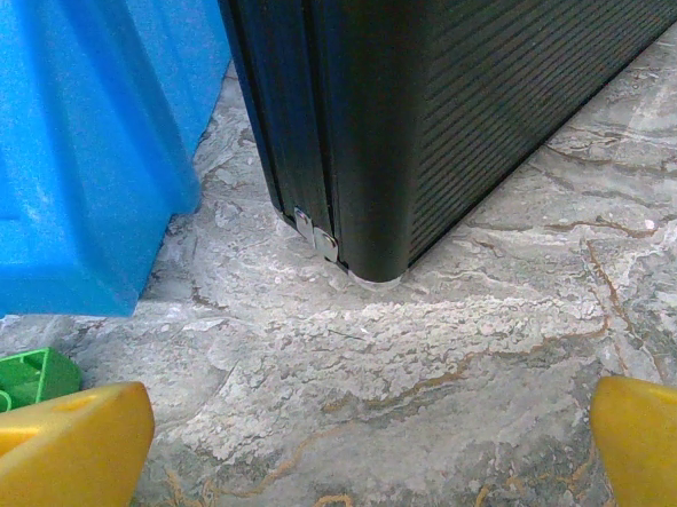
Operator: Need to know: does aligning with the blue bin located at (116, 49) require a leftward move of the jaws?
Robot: yes
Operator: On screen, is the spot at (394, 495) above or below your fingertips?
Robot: below
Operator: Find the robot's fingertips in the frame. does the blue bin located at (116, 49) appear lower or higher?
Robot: higher
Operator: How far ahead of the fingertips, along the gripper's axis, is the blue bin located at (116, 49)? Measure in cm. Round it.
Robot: about 7 cm
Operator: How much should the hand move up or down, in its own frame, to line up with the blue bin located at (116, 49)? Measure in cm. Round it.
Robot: up 7 cm
